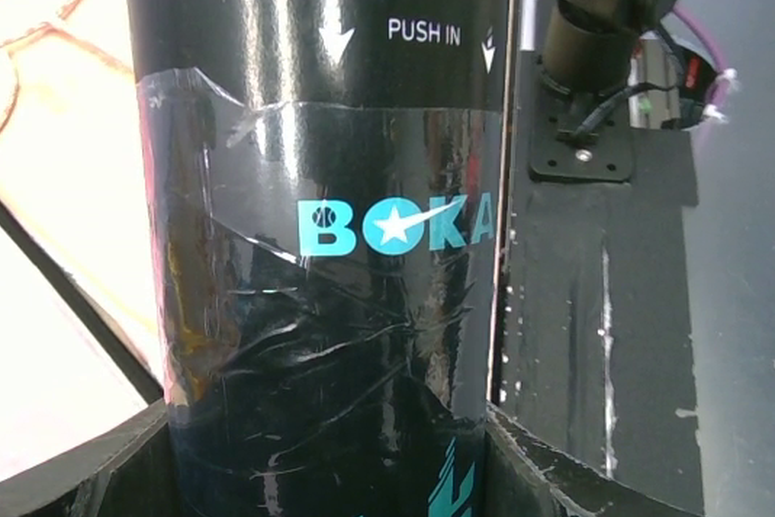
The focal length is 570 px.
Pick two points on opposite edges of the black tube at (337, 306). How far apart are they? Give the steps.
Physical span ≈ 5.5 cm
Endpoints: (160, 306), (489, 306)
Apparent span = 489 − 160 = 329 px
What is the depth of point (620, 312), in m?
0.352
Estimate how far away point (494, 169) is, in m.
0.092
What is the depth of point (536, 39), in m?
0.462
